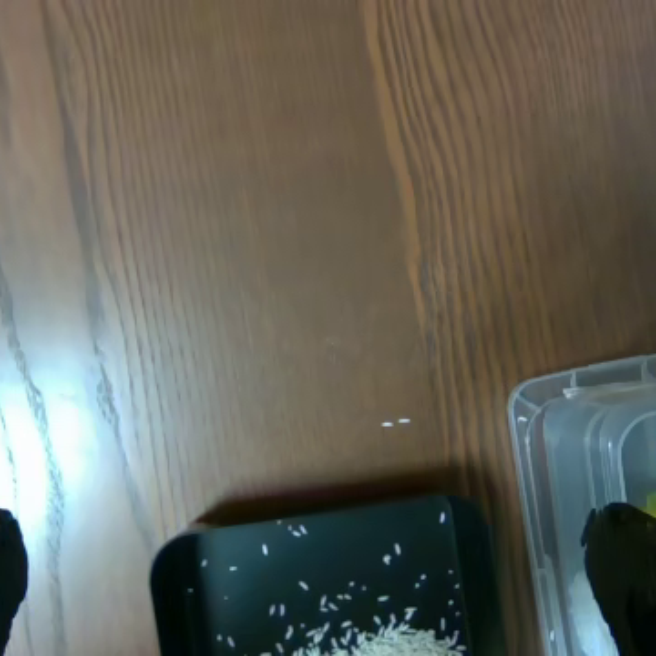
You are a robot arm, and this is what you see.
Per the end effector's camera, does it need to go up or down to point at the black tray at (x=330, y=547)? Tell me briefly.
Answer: Looks like down.
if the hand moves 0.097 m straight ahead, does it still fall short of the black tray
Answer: yep
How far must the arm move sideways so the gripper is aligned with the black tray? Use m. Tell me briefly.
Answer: From here, 0.019 m to the right.
